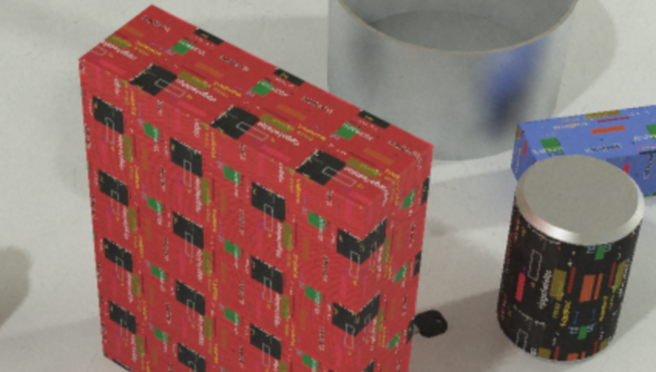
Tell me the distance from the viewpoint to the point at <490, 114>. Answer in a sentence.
From the lens, the point at <490, 114> is about 1.15 m away.

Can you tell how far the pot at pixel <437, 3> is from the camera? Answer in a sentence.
Along the camera's viewing axis, the pot at pixel <437, 3> is 1.28 m out.

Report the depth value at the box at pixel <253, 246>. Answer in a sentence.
Measured from the camera, the box at pixel <253, 246> is 0.87 m away.

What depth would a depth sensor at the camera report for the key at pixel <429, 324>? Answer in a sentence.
Measured from the camera, the key at pixel <429, 324> is 1.06 m away.

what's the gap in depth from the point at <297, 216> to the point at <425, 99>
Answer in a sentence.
Relative to the point at <297, 216>, the point at <425, 99> is further back by 0.30 m.

